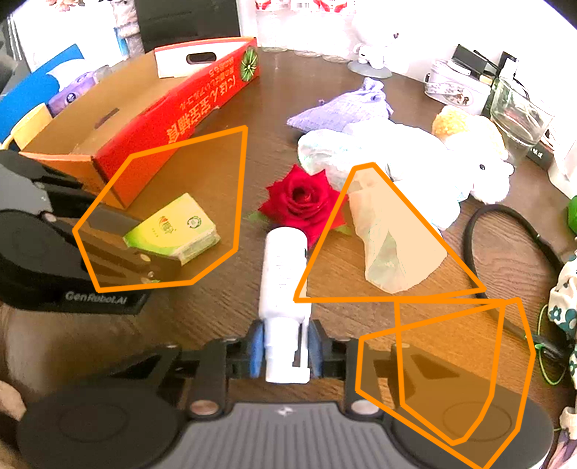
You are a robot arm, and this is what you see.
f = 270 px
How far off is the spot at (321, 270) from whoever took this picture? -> 7.5 in.
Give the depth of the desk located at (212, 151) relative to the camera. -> 10.9 in.
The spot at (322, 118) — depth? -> 10.3 in.
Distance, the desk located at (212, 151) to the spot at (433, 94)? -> 14.1 in.
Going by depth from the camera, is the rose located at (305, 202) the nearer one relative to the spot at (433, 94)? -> Yes.
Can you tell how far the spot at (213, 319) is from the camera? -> 6.7 in.
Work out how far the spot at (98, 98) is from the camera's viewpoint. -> 12.9 in.
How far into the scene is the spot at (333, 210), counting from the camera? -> 7.6 in.
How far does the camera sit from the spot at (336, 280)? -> 7.3 in.
